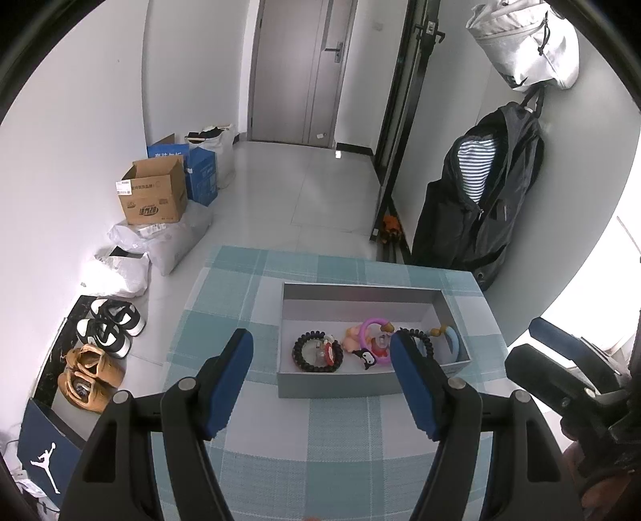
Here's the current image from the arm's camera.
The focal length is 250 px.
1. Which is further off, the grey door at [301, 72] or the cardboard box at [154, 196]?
the grey door
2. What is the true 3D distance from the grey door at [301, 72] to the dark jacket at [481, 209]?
214 cm
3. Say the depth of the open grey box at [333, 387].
20 cm
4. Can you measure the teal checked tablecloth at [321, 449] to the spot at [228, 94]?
225 cm
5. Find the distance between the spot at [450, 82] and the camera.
63 cm
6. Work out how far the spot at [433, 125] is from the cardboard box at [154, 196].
115 cm
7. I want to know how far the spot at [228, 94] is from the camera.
153 cm
